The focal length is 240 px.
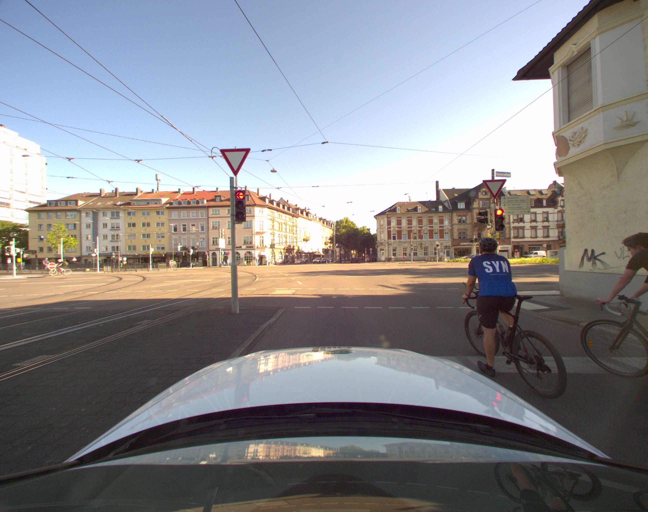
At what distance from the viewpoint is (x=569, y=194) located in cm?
739

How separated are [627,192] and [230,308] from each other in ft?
34.6

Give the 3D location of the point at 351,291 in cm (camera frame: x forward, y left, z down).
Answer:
(997, -95, 150)

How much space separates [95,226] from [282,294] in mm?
73760

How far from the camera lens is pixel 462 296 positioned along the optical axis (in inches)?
144

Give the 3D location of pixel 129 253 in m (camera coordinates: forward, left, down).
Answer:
(58.48, 47.91, -0.32)

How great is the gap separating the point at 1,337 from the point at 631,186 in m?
13.9

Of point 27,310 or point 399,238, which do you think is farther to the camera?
point 399,238

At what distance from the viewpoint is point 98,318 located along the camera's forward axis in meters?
5.96

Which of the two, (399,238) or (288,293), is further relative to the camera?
(399,238)

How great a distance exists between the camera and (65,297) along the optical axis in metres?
9.74

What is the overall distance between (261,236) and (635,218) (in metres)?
58.1

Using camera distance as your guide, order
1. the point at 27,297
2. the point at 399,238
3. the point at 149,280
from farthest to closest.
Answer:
the point at 399,238 → the point at 149,280 → the point at 27,297

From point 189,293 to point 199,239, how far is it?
180 ft

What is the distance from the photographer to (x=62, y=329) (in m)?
5.14

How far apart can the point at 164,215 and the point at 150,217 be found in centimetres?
331

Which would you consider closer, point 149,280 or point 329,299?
point 329,299

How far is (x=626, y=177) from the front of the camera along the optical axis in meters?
5.93

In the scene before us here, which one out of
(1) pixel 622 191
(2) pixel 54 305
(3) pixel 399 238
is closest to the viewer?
(1) pixel 622 191

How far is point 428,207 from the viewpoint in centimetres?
5895

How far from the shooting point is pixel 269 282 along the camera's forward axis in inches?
526

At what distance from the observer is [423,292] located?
9547mm

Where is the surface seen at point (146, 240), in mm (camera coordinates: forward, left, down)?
(58447, 43886, -3230)
